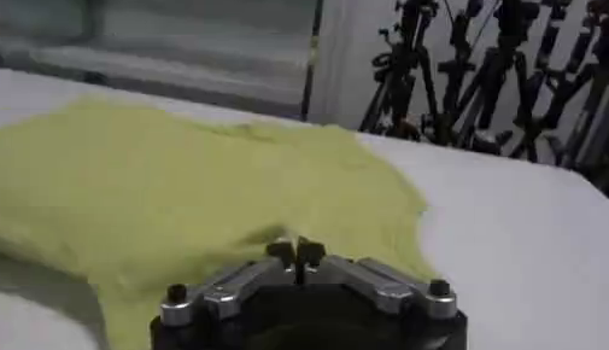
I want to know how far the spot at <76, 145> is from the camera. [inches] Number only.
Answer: 18.4
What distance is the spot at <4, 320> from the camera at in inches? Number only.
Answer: 9.3
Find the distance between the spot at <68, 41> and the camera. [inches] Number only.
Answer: 54.1
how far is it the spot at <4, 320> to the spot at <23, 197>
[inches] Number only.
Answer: 6.0
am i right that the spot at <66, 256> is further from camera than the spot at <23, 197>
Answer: No
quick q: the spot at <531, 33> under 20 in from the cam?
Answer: No
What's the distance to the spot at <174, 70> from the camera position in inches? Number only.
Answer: 45.6
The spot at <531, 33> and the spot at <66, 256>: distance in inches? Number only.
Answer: 63.4
